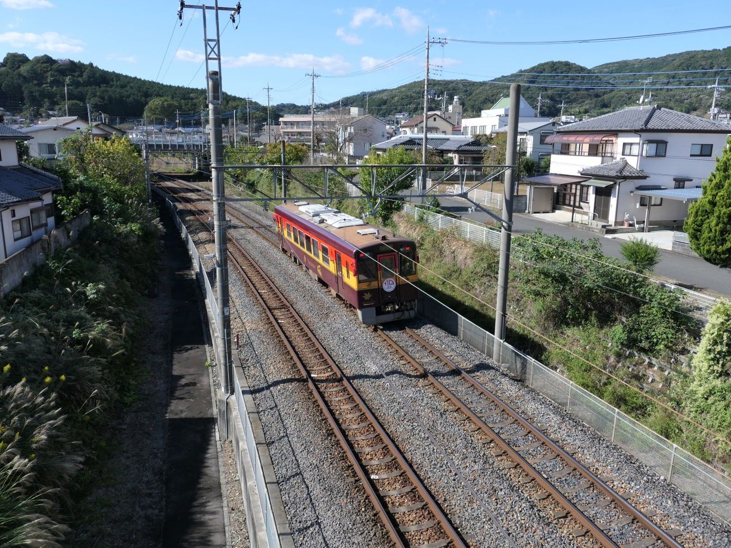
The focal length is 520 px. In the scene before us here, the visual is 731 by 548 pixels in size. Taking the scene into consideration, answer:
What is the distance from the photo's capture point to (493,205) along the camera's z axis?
30922 millimetres

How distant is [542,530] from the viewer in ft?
23.8

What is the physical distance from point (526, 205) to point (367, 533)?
88.9ft

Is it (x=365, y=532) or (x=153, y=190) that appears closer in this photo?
(x=365, y=532)

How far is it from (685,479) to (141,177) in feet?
113

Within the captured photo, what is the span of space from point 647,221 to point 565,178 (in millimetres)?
6232

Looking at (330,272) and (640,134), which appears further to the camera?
(640,134)

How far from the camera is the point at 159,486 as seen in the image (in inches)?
381

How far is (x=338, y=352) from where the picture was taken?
42.9 feet

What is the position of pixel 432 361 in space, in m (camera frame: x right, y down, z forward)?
(1.60, 2.11, 12.54)

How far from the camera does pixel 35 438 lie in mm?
8931

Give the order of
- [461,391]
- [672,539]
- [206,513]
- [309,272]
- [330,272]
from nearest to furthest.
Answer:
[672,539] → [206,513] → [461,391] → [330,272] → [309,272]

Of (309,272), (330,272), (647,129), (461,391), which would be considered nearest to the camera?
(461,391)

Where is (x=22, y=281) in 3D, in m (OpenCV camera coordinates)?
(-10.18, 0.22, 15.42)

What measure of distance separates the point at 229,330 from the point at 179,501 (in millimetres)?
3318

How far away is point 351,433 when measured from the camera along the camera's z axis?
9647 millimetres

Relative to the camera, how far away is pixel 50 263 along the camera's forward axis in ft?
55.1

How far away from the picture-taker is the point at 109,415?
38.9 feet

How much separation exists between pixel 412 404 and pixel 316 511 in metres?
3.49

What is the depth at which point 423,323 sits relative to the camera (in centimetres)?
1515

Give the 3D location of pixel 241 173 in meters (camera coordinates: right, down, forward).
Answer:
(-11.21, -9.04, 47.07)

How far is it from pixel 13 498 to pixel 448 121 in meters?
64.7

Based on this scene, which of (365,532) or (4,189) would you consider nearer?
(365,532)
